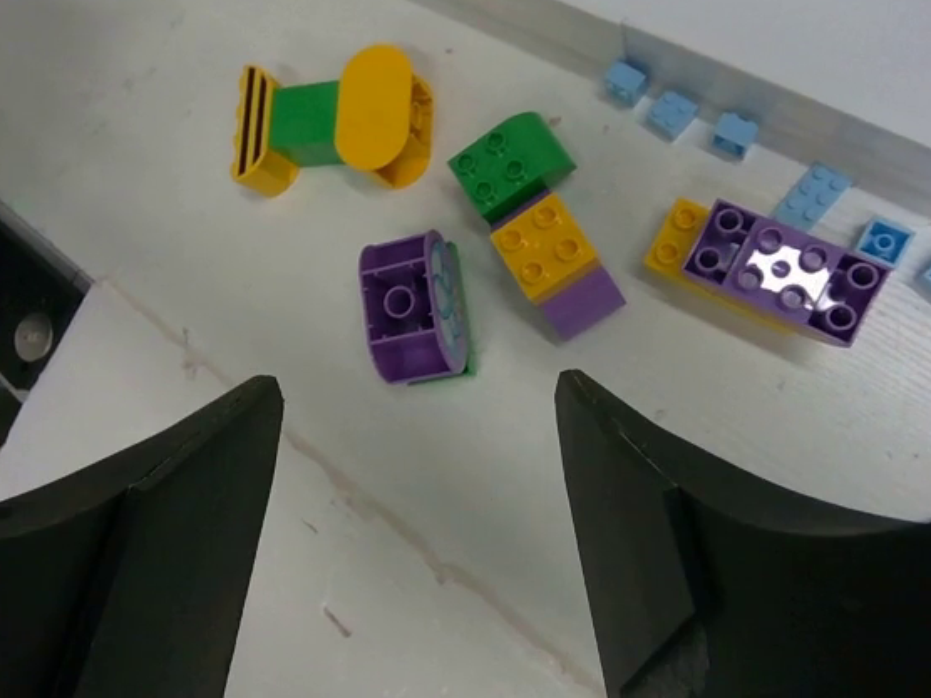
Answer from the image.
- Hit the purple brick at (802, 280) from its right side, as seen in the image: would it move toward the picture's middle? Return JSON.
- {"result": "yes"}
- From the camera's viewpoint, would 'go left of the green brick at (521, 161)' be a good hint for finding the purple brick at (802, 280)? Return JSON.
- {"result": "no"}
